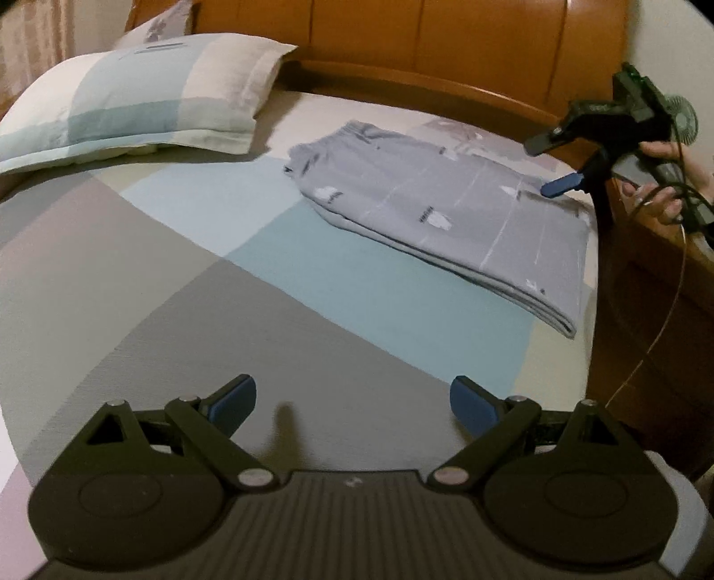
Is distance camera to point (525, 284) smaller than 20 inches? yes
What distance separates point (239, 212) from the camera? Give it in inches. 11.8 inches or so.
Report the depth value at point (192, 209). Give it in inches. Estimated at 12.0 inches.
